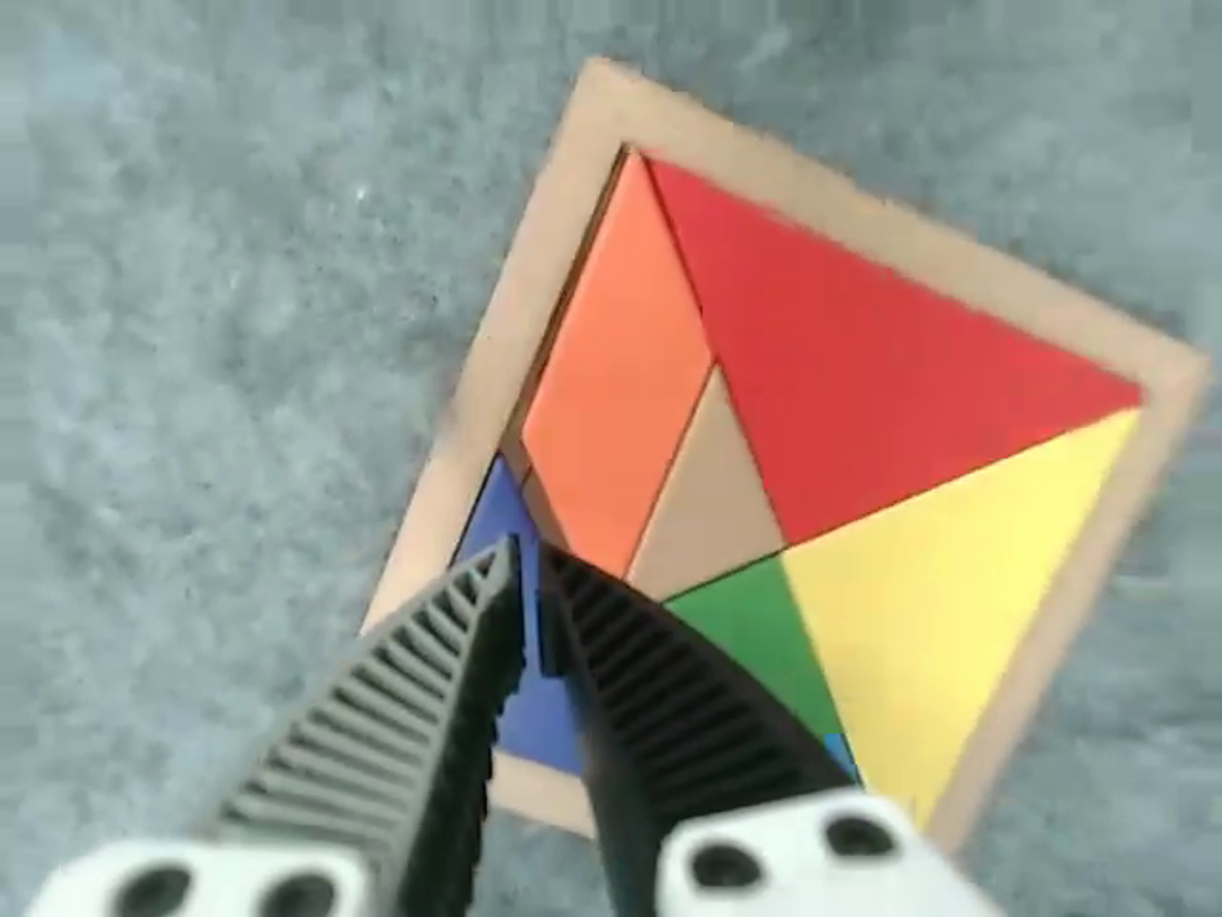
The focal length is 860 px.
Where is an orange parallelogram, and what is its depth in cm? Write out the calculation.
Position in the image: (621, 392)
Edge pixels: (556, 336), (699, 395)
Span in the image = sqrt((699 - 556)**2 + (395 - 336)**2) = 155 px
Real span ~ 2.7 cm
Distance = focal length * real span / span in the image = 860 * 2.7 / 155 = 15.0 cm
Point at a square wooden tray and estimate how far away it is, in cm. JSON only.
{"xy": [898, 241], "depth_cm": 15.2}
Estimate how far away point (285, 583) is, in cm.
15.5
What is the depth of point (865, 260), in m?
0.151
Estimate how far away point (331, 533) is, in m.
0.154
